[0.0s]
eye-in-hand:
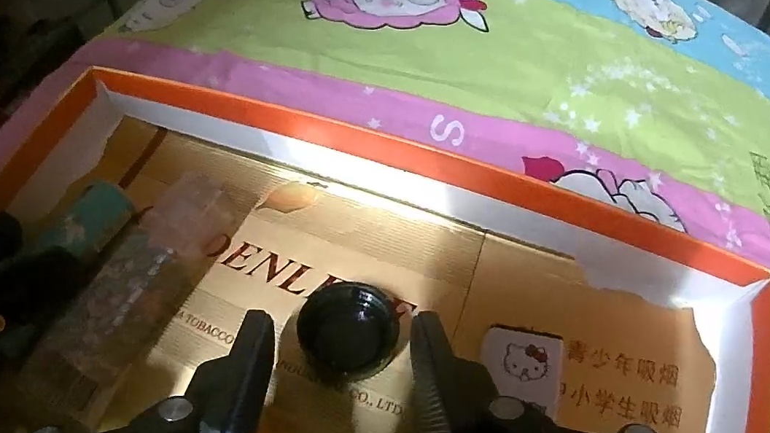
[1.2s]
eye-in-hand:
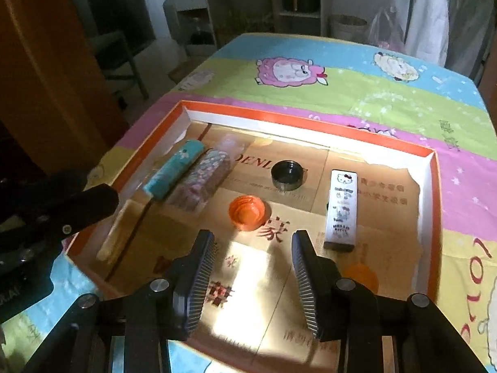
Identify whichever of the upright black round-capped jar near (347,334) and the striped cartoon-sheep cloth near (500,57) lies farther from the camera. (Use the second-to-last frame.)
the striped cartoon-sheep cloth
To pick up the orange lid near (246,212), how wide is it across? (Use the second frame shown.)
roughly 34 mm
